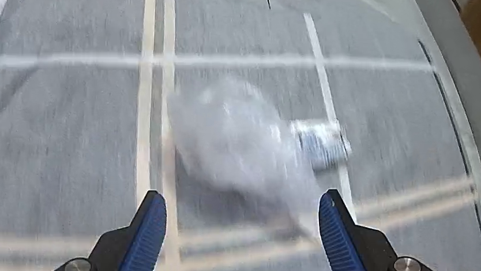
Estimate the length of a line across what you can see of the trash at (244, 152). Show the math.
Real span ≈ 5.4 cm
Opposite edges: (198, 178), (289, 129)
Span in the image = sqrt((289 - 198)^2 + (178 - 129)^2) = 103 px
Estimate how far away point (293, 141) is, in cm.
18.6
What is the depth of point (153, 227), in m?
0.103
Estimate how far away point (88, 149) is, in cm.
18.9
